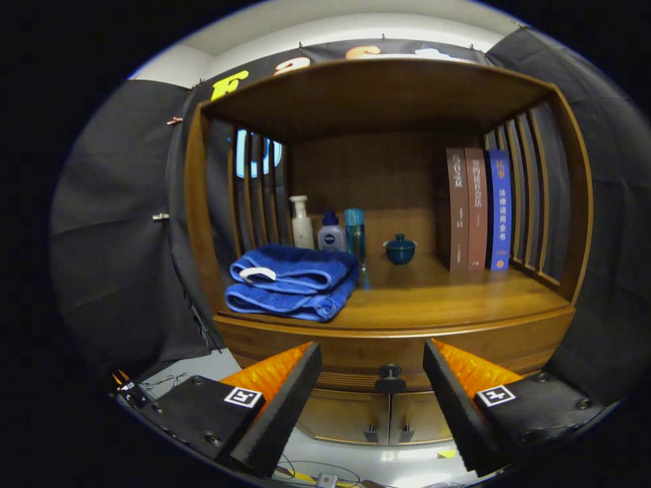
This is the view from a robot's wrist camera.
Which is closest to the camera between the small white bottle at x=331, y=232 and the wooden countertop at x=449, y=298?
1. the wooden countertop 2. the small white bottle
1.
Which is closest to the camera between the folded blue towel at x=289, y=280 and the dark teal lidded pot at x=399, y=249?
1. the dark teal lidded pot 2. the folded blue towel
2.
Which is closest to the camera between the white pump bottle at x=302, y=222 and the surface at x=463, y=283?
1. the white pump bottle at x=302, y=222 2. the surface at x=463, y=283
2.
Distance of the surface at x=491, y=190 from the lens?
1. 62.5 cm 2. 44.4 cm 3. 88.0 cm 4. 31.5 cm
4.
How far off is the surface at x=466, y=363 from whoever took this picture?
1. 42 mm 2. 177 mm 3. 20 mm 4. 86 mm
4.
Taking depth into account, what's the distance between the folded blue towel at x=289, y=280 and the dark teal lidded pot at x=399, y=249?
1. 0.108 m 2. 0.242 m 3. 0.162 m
2.
